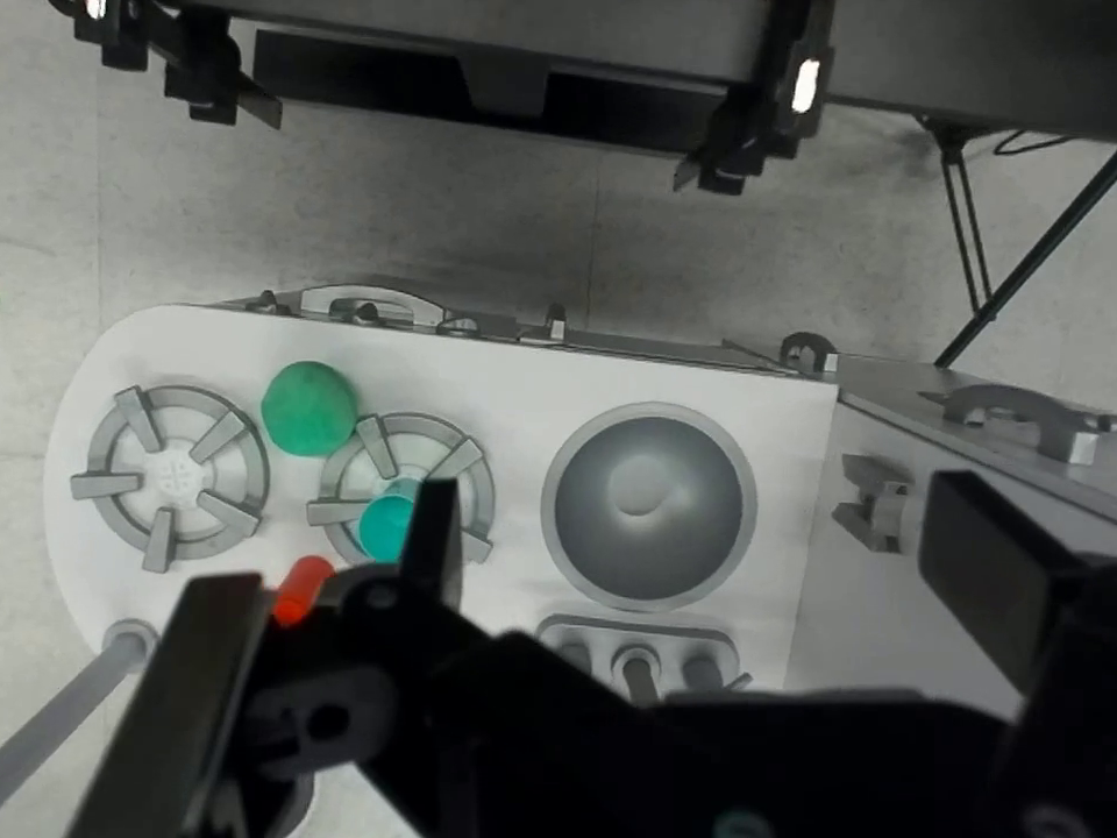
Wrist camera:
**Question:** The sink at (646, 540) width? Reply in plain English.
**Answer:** I'd say 0.16 m.

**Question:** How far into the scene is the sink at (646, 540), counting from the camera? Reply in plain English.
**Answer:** 0.67 m, roughly.

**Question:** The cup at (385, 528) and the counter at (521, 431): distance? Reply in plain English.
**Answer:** It comes to 0.13 m.

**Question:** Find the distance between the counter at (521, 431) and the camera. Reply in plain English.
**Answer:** The camera is 0.64 m from the counter at (521, 431).

